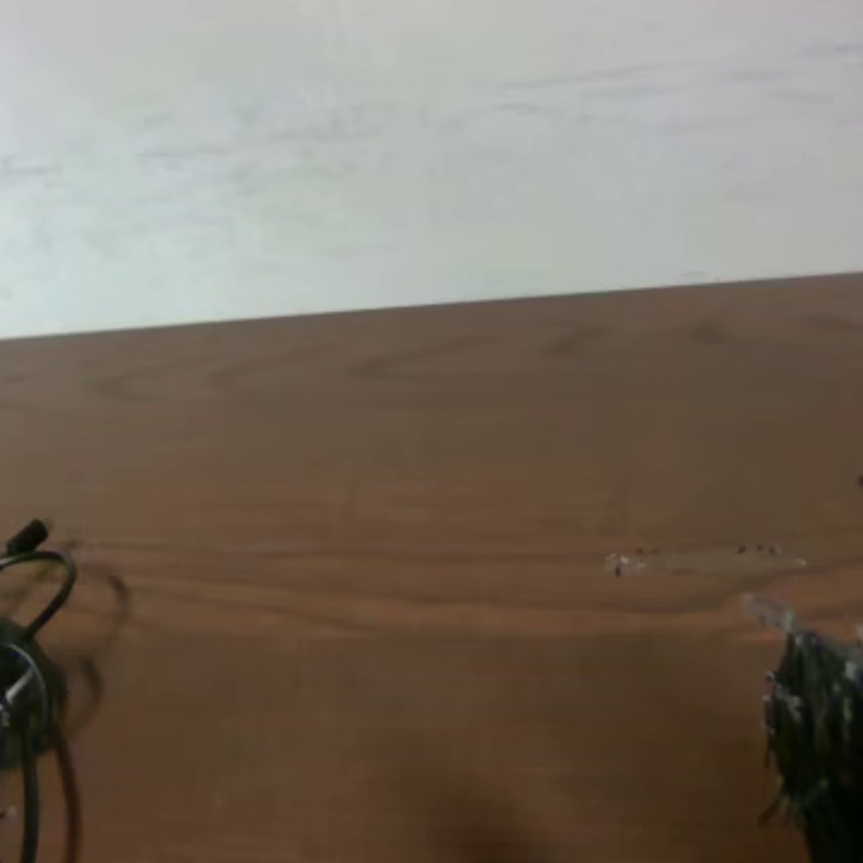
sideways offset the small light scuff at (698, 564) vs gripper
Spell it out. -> fourteen centimetres right
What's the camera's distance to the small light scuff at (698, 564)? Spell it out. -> thirty-three centimetres
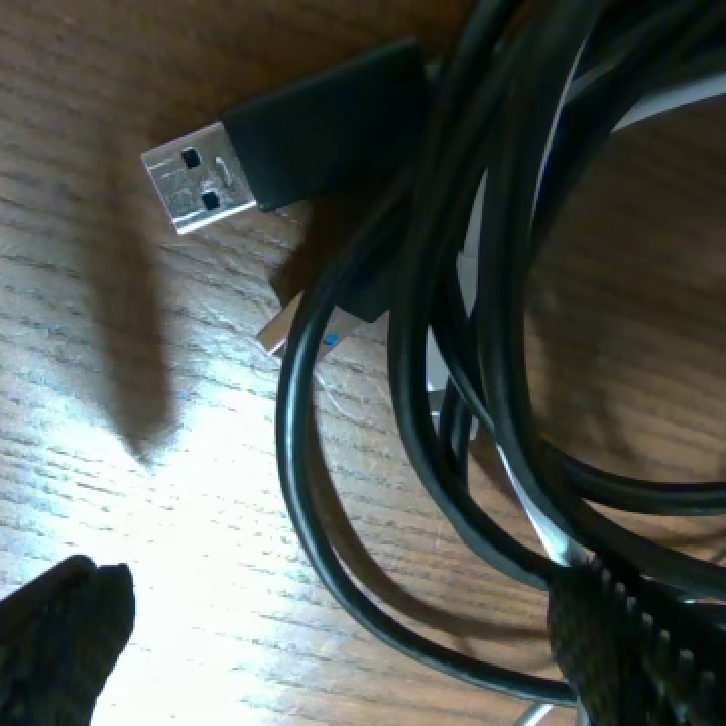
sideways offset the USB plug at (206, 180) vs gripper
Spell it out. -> two centimetres left
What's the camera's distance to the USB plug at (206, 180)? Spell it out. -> nine centimetres
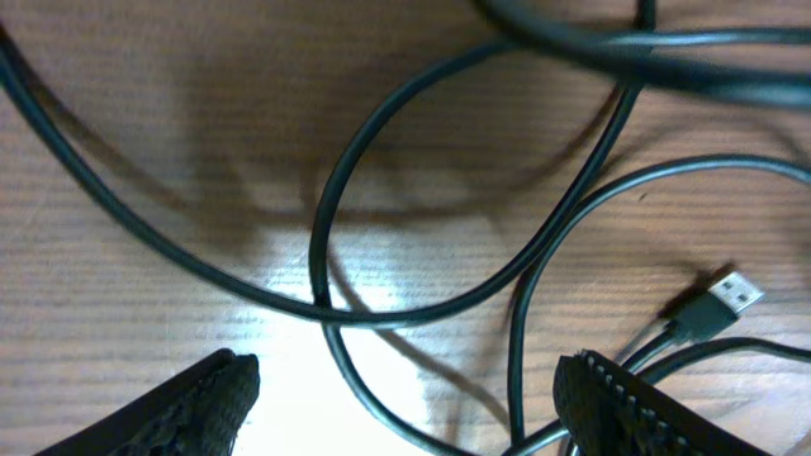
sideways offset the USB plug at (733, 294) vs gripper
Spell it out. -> thirteen centimetres right
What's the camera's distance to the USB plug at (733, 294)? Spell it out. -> sixteen centimetres
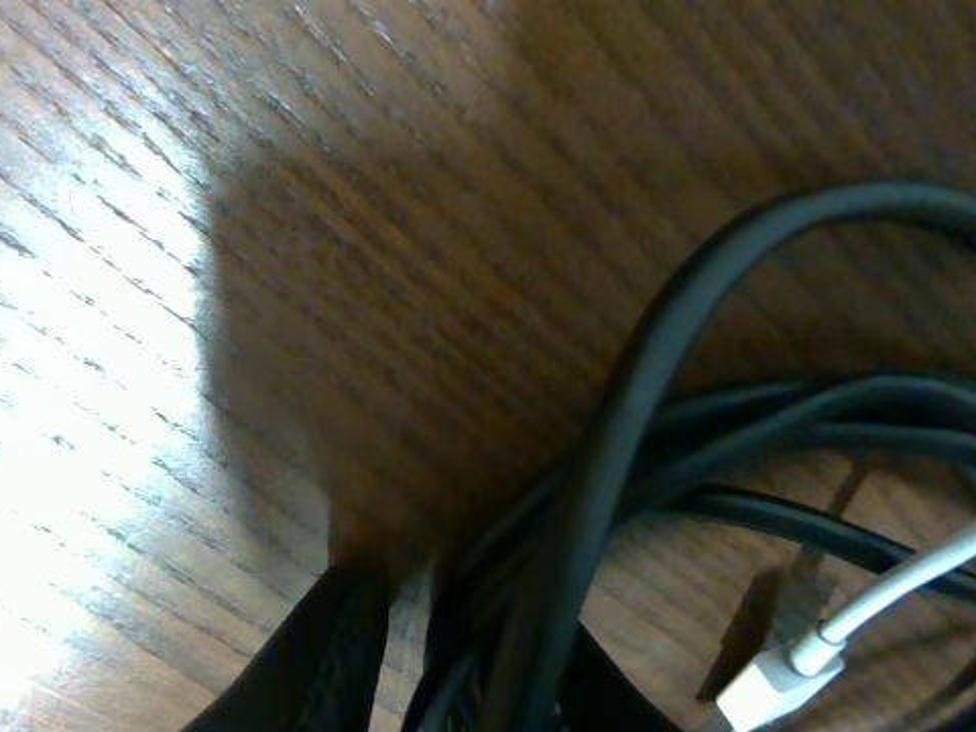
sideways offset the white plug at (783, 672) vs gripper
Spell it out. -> five centimetres right
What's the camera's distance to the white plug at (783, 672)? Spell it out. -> ten centimetres
